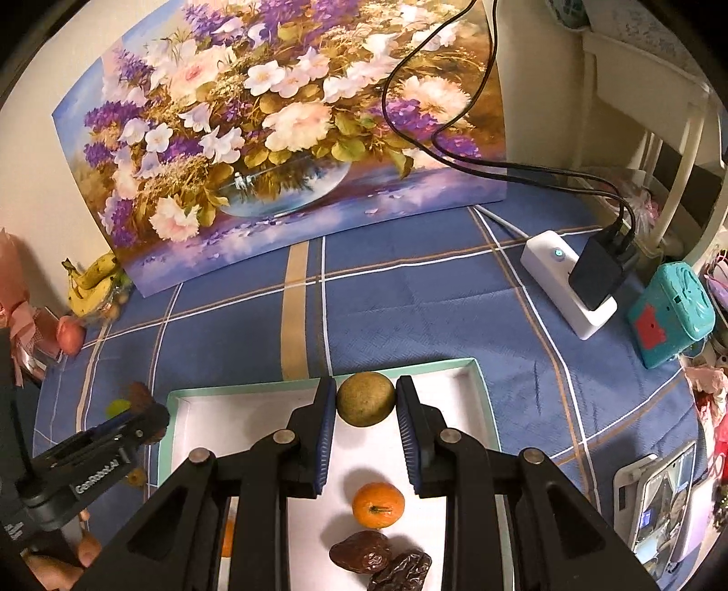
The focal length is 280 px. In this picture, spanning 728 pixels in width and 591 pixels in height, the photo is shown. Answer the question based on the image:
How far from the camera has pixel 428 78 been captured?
21.4 cm

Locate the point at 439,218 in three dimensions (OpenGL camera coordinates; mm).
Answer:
(95, 115, -323)

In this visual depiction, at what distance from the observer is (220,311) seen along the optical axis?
30.7 cm

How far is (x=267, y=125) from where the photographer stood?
239 mm

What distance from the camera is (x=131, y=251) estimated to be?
311 millimetres

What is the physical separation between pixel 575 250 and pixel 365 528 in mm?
361

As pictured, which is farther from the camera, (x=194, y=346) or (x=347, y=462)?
(x=194, y=346)

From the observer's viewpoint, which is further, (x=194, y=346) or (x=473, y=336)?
(x=194, y=346)

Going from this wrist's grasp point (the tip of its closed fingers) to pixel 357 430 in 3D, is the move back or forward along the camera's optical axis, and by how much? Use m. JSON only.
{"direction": "forward", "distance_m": 0.079}

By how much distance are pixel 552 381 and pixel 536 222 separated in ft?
0.694

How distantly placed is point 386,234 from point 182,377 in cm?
29.4

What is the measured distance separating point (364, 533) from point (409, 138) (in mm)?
366

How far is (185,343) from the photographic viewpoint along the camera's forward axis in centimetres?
29.2

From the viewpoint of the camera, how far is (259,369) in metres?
0.249

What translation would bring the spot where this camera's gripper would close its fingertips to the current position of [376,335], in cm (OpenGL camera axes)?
(1.1, 1.5, -11.7)

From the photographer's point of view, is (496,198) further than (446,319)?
Yes

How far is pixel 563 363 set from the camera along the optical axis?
0.192 m

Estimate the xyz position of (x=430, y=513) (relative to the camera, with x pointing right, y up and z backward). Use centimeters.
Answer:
(4.9, -14.7, -16.1)

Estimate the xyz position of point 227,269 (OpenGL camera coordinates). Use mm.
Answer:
(-187, 58, -351)

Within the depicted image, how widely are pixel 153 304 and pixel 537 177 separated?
0.648 m

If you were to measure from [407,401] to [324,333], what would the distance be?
0.554ft

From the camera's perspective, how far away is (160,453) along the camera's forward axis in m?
0.192

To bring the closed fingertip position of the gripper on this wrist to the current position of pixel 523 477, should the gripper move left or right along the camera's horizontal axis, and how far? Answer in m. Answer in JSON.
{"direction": "right", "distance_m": 0.041}

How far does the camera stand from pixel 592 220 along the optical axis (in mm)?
281

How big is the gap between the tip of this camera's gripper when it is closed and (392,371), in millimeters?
80

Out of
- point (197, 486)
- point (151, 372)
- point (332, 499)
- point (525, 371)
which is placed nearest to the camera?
point (197, 486)

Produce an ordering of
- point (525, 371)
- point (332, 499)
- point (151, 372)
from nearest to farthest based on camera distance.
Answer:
point (332, 499)
point (525, 371)
point (151, 372)
